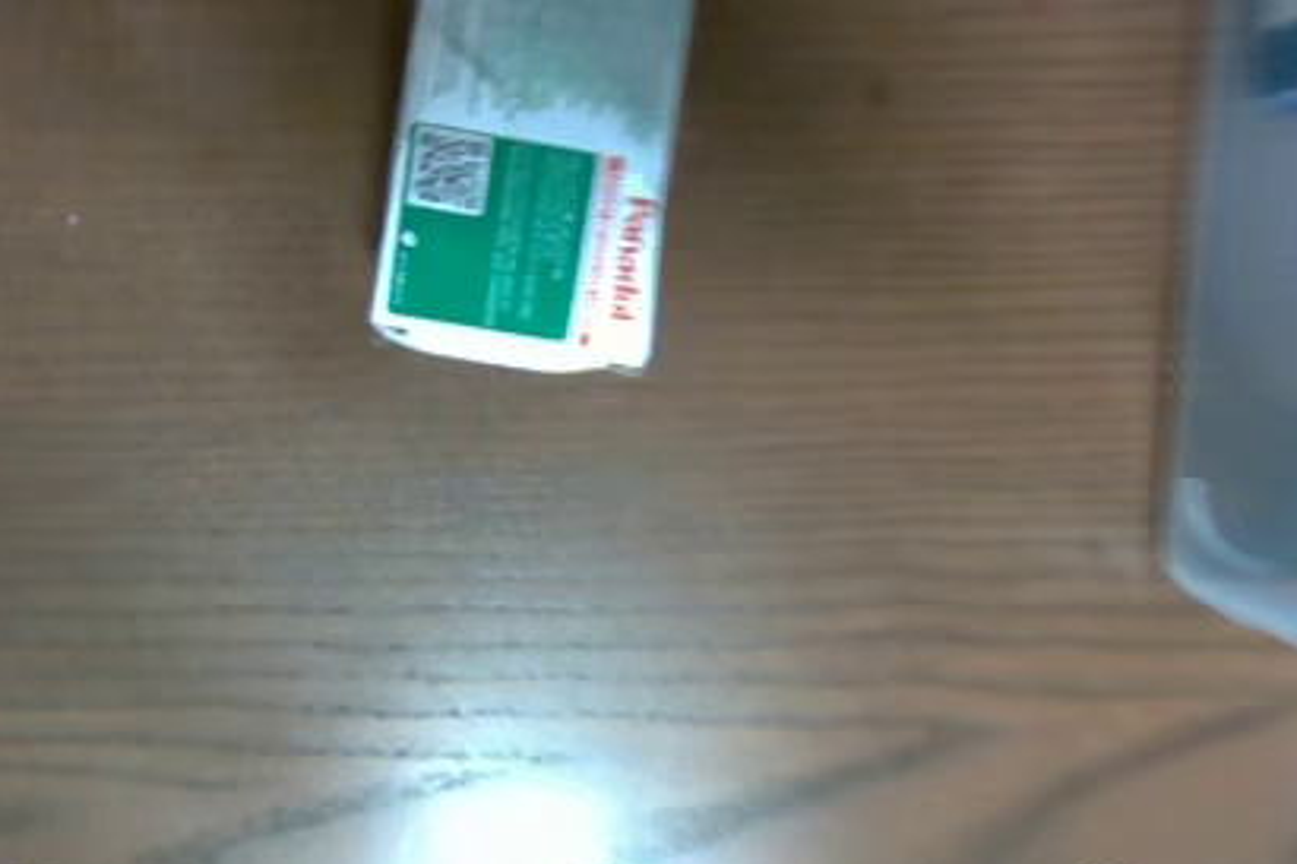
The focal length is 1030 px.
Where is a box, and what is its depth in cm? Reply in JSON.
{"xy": [545, 74], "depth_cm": 17.8}
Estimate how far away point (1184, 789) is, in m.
0.25
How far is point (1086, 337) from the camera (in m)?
0.23
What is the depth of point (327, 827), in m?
0.24
